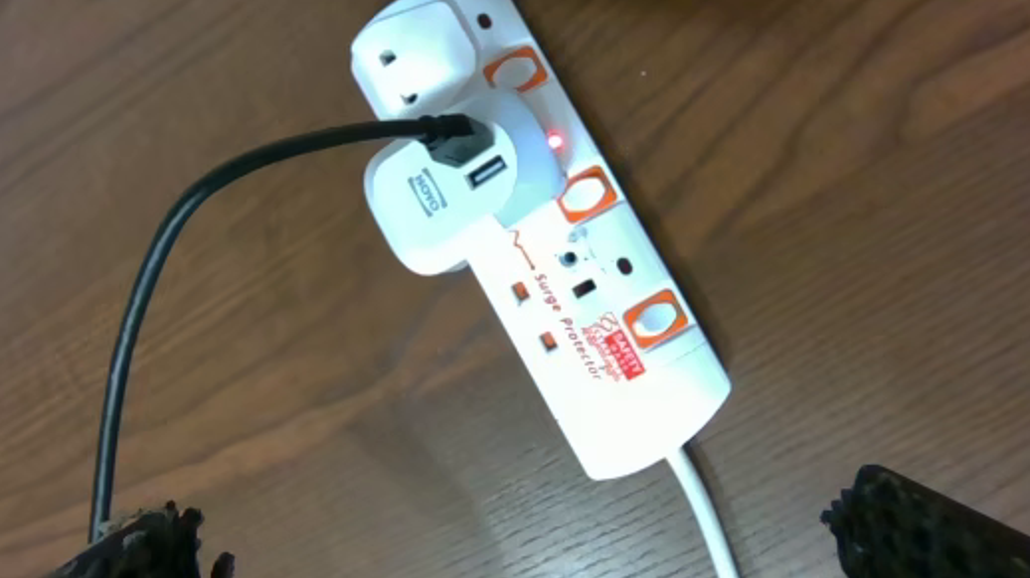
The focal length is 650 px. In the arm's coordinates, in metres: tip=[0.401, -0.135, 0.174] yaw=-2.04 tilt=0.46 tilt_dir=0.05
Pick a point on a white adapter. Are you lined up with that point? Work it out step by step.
White adapter: pixel (521, 213)
Going straight down, the gripper lands at: (593, 388)
Offset right in the image: about -0.022 m
Offset up in the image: about 0.064 m
Image right, in the arm's axes = (cos(yaw), sin(yaw)) = (cos(-2.04), sin(-2.04)) = (-0.452, -0.892)
Image up, in the arm's axes = (-sin(yaw), cos(yaw)) = (0.892, -0.452)
Move = offset right * image right + offset up * image up = -0.022 * (-0.452, -0.892) + 0.064 * (0.892, -0.452) = (0.067, -0.009) m
Target = tip + move = (0.401, -0.135) + (0.067, -0.009) = (0.468, -0.144) m
Distance to move = sqrt(0.067^2 + (-0.009)^2) = 0.068 m
Lined up (within 0.02 m)? 0.068 >= 0.02, so no
